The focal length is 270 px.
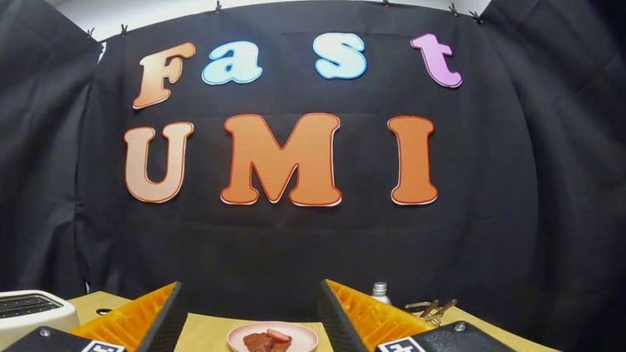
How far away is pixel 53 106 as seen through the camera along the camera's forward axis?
728 millimetres

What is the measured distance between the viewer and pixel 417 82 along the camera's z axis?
0.867 meters

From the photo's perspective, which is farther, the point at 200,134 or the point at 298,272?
the point at 200,134

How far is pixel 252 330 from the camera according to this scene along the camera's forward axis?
0.556m

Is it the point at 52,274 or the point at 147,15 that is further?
the point at 147,15

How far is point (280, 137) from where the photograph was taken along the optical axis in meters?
0.848

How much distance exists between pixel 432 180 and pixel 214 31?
1081mm

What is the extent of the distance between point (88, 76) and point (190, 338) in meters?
1.396

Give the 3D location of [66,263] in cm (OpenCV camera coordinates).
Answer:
(-97.9, 43.5, 71.4)

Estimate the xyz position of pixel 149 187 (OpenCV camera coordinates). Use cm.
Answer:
(-58.5, 5.0, 85.3)

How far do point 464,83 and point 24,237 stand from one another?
1.833m

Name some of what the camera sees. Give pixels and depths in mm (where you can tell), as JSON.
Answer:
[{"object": "toaster", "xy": [10, 319]}, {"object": "pink plate", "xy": [272, 342], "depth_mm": 477}]

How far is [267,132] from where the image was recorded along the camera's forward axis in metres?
0.844

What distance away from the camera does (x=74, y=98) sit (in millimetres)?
857

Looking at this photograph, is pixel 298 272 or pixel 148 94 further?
pixel 148 94

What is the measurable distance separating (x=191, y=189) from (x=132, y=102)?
54.8 centimetres

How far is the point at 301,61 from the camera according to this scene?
89.5 cm

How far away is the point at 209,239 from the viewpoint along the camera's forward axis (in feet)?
2.654
